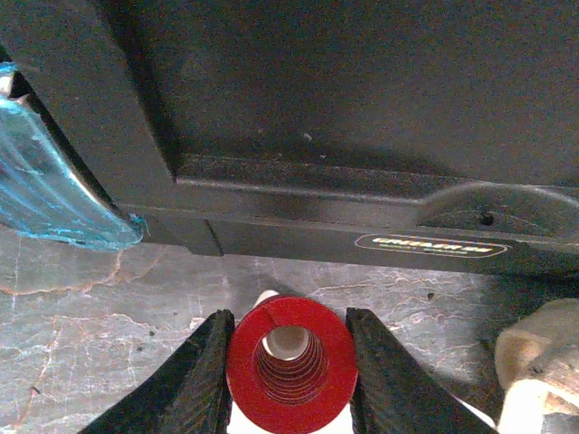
Query: Shift the hand to face the large red spring at (291, 384): how much over and up or down? Tell me briefly.
Result: The offset is 0.2 centimetres left and 1.3 centimetres down.
